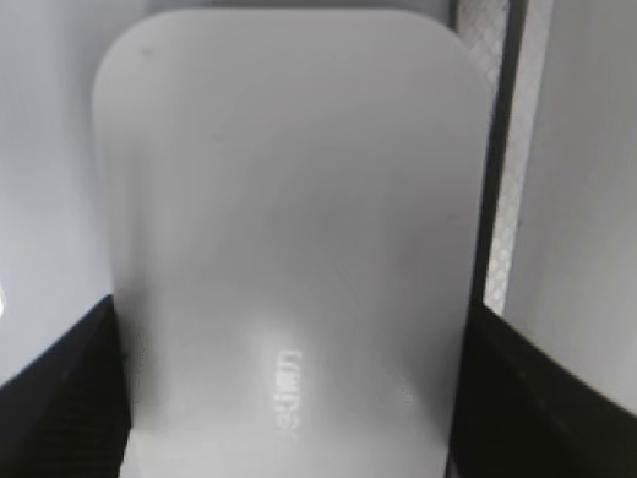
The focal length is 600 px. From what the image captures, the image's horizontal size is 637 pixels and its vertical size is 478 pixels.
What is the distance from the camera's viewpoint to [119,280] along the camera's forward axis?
0.343 ft

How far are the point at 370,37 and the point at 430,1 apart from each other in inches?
1.01

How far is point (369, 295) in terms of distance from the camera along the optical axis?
0.345 ft

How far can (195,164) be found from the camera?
0.097 metres

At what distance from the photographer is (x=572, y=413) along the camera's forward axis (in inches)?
3.16

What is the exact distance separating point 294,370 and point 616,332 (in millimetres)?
90

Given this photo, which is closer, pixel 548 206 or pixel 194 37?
pixel 194 37

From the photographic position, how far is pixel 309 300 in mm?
105

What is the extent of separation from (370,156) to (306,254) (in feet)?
0.065

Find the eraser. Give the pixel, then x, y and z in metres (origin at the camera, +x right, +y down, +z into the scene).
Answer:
(290,265), at (-0.005, 0.004, 0.103)

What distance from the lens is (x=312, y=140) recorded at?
0.314 feet

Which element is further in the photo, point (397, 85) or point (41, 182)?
point (41, 182)

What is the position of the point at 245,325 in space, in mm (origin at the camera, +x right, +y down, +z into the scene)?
(-13, 15, 107)

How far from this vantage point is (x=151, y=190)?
0.099 meters

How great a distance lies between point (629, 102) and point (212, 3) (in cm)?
8.7

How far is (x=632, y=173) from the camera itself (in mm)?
134

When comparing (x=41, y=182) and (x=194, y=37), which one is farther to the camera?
(x=41, y=182)

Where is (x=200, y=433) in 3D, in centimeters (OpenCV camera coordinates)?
(-2.3, 3.7, 11.6)
